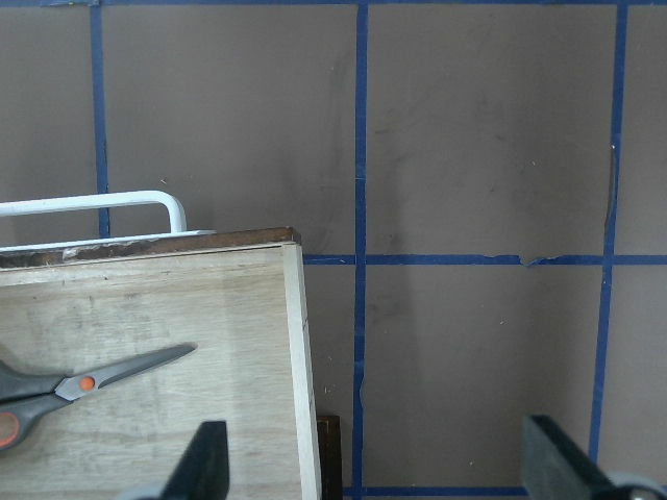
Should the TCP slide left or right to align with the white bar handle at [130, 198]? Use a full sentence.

For alignment with the white bar handle at [130, 198], the direction of travel is left.

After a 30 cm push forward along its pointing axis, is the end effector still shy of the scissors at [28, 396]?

no

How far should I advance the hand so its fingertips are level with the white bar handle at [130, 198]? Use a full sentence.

The remaining forward travel before the fingers are even with the white bar handle at [130, 198] is 6.5 in.

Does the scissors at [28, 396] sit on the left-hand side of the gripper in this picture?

yes

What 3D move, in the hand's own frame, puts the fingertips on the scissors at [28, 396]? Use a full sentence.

Measured from the fingertips in the gripper's frame, the scissors at [28, 396] lies 9.3 in left, 2.6 in down and 7.1 in forward.

